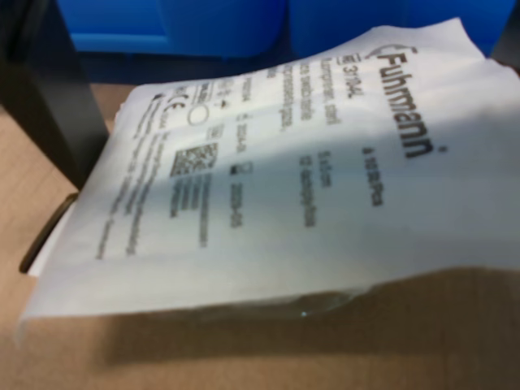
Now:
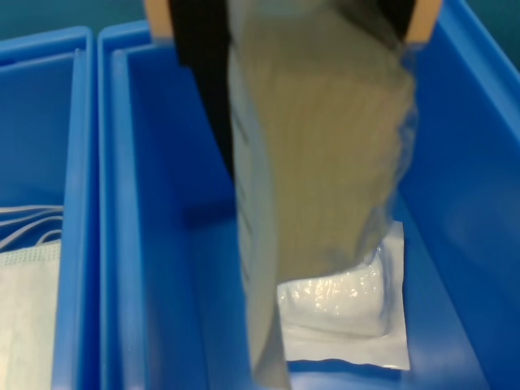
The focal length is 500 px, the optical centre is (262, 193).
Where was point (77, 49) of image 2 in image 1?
out of view
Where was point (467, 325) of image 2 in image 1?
out of view
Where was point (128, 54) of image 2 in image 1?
out of view
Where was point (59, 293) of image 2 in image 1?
out of view
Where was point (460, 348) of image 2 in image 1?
out of view
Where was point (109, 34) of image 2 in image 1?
out of view
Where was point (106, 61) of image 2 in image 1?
out of view
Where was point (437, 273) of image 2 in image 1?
out of view
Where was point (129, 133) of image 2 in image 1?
out of view
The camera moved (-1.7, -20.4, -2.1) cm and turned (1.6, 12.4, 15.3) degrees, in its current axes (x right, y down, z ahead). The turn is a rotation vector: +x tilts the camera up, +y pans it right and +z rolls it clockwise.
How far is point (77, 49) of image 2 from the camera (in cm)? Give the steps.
Match in image 1: out of view, so can't triangulate
Depth ≈ 21.4 cm
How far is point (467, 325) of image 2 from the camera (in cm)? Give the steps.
Match in image 1: out of view, so can't triangulate
Depth ≈ 24.2 cm
